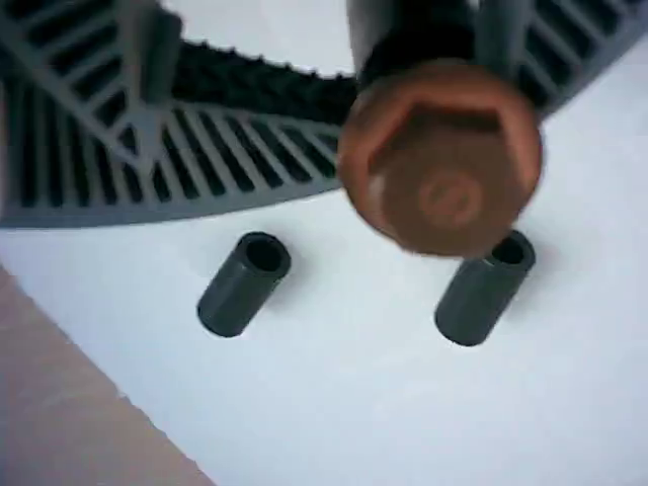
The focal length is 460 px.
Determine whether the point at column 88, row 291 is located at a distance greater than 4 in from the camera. Yes
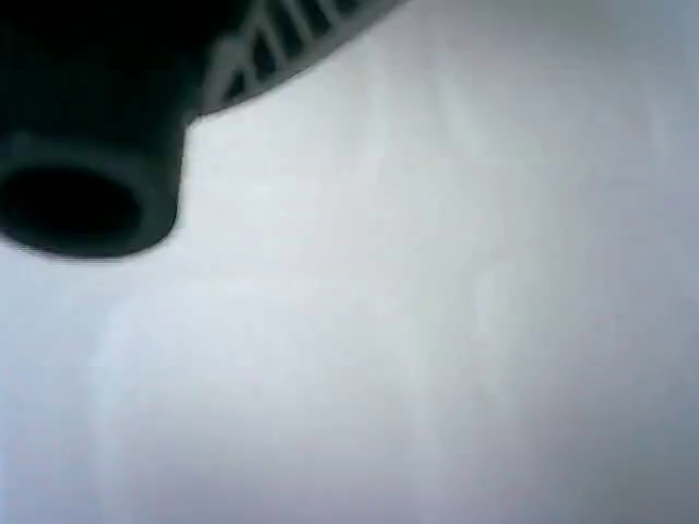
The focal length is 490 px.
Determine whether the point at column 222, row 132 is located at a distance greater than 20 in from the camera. No
